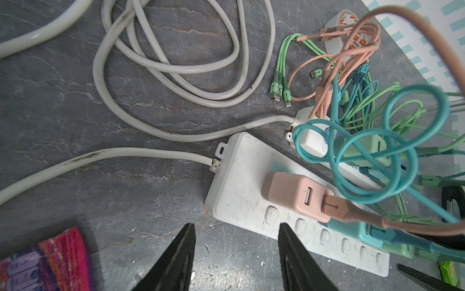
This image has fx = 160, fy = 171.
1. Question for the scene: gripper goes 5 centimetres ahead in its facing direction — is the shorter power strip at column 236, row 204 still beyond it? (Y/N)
N.
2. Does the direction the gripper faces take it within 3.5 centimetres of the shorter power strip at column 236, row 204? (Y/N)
Y.
